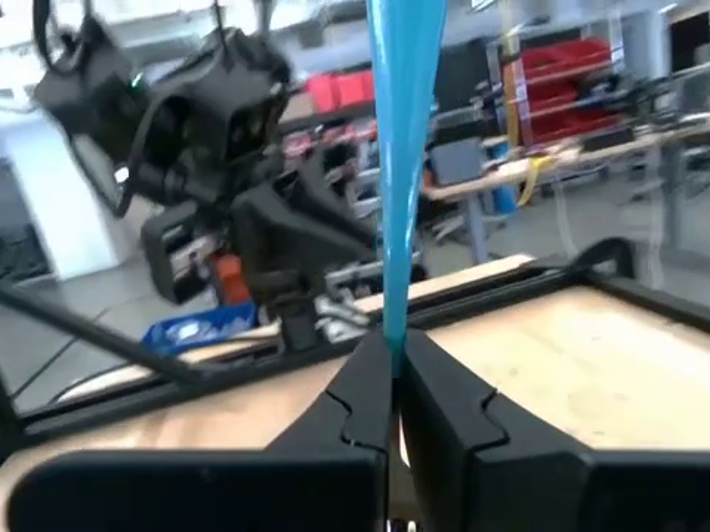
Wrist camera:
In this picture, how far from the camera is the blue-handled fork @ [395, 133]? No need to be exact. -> 9 cm from the camera.
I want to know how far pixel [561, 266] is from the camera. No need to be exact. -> Approximately 65 cm.
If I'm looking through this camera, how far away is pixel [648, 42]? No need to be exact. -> 382 cm from the camera.
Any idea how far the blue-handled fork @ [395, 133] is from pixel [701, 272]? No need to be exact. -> Close to 303 cm.
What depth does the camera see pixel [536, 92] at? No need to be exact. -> 346 cm, roughly.
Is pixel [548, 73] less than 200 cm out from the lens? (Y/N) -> N
